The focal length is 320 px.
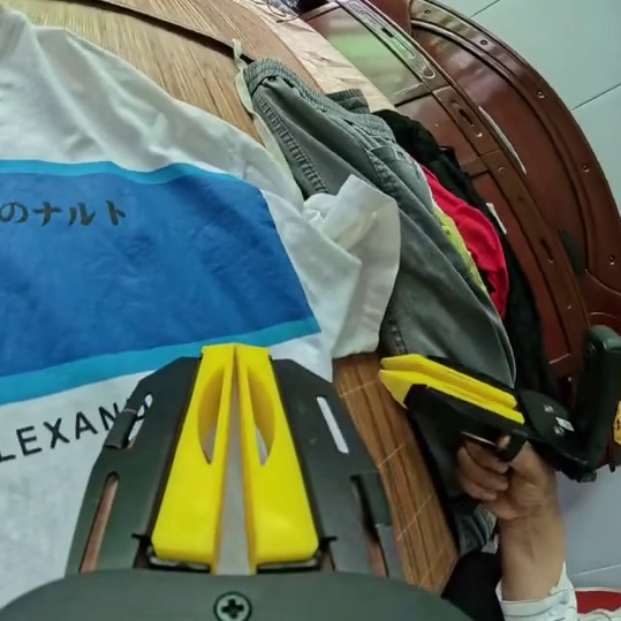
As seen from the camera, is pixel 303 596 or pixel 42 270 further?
pixel 42 270

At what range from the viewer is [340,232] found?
36.9 centimetres

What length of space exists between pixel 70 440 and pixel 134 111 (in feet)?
1.021

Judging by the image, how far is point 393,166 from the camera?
0.450m

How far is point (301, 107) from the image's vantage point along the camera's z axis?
0.448 metres

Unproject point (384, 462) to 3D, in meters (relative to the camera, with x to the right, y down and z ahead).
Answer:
(0.091, 0.169, 0.350)

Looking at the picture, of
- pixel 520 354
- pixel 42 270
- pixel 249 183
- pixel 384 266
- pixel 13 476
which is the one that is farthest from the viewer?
pixel 520 354

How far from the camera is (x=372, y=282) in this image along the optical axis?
0.398 metres

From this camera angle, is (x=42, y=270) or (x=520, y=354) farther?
(x=520, y=354)

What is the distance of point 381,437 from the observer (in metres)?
0.366

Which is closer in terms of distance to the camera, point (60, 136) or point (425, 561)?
point (60, 136)

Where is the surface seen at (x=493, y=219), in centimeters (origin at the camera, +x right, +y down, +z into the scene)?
(56.8, -28.5, 93.3)

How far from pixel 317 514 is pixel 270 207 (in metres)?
0.300

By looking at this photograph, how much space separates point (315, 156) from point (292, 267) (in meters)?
0.224

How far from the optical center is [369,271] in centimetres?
39.2

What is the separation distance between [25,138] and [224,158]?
0.657ft

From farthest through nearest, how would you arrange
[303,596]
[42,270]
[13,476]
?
[42,270] → [13,476] → [303,596]

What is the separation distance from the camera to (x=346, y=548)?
0.060m

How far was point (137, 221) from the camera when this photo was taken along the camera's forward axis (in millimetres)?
233

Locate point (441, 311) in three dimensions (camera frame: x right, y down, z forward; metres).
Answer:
(0.180, -0.002, 0.440)

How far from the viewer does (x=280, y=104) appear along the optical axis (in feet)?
1.515

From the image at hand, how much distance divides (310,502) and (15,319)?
0.200 m
